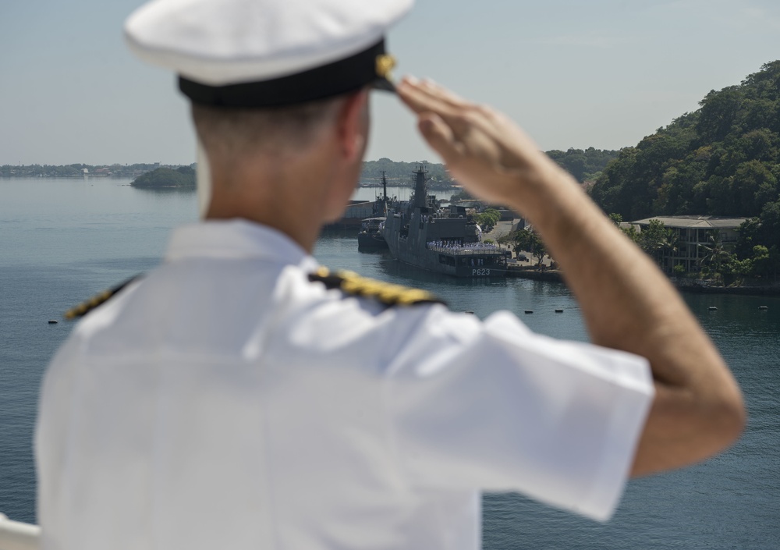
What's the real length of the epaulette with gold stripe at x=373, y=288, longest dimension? Around 0.14 metres.
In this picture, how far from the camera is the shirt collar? Around 1.38 metres.
